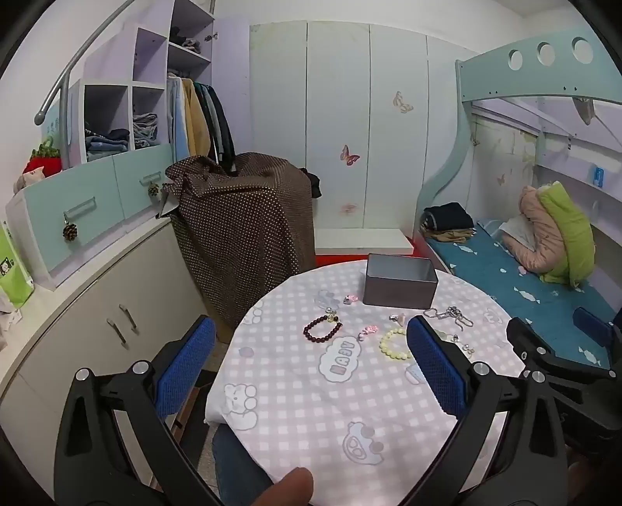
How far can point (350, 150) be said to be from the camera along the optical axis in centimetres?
140.4

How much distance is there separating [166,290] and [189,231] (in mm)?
258

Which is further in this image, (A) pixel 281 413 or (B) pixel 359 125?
(B) pixel 359 125

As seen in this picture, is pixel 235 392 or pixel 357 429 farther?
pixel 235 392

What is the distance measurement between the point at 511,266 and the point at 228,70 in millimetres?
2067

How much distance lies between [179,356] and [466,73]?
179.6 cm

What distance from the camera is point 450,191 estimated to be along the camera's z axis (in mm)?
1447

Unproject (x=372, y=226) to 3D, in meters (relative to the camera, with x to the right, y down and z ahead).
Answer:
(0.427, -0.167, 1.627)

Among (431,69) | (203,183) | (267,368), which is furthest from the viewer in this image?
(431,69)

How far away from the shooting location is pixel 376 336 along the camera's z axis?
38.5 cm

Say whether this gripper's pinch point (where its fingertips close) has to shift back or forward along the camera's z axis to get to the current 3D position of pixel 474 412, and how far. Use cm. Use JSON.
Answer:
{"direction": "back", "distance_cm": 8.6}

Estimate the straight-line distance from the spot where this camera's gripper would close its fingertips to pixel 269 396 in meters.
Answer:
0.24

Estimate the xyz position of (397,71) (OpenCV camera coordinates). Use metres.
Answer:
(0.549, -1.134, 1.129)

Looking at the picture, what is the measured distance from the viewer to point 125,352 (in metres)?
0.52

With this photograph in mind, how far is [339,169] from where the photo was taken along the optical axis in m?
1.47

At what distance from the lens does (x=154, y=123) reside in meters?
0.80

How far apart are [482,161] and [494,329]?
1.53 metres

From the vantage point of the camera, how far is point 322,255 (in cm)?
138.8

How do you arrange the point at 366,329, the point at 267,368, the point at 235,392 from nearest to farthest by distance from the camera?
the point at 235,392, the point at 267,368, the point at 366,329

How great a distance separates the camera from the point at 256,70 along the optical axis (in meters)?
1.17

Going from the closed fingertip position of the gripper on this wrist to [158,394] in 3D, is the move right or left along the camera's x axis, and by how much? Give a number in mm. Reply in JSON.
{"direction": "left", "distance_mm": 51}

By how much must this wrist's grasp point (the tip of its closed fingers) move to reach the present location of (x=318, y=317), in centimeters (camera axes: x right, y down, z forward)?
(1.4, 9.0, 30.5)

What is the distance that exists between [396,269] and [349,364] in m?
0.25

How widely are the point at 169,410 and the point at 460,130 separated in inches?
70.96

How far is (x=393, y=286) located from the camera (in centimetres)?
42.8

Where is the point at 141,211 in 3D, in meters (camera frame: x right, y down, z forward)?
(-0.663, -0.151, 0.751)

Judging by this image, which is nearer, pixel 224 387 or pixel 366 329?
pixel 224 387
